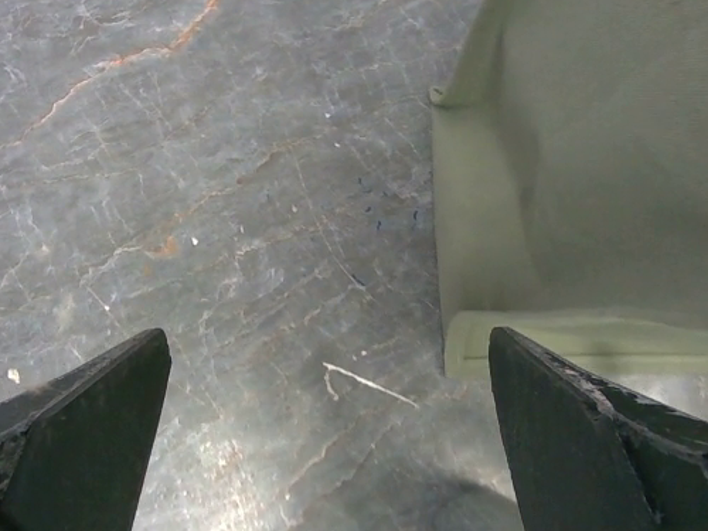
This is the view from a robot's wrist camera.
Could you figure out which of the spot at (77,23) and the spot at (533,458) is farther away?
a) the spot at (77,23)
b) the spot at (533,458)
Answer: a)
Please report the distance between the lens and the spot at (405,356).
a) 22.5 centimeters
b) 37.6 centimeters
c) 13.4 centimeters
d) 8.0 centimeters
Answer: b)
Depth of the spot at (391,163) from the viewer?
a) 24.3 centimeters
b) 113.0 centimeters
c) 67.7 centimeters
d) 40.5 centimeters
Answer: d)
Tell me the distance from the viewpoint to the spot at (108,41).
a) 24.7 centimeters
b) 15.2 centimeters
c) 40.3 centimeters
Answer: c)
What's the range from the camera to the spot at (489,142)?
a) 40.2 centimeters
b) 217.1 centimeters
c) 70.5 centimeters
d) 123.7 centimeters
Answer: a)
Give the depth of the spot at (119,112) relative to the camera.
a) 18.8 centimeters
b) 39.3 centimeters
Answer: b)
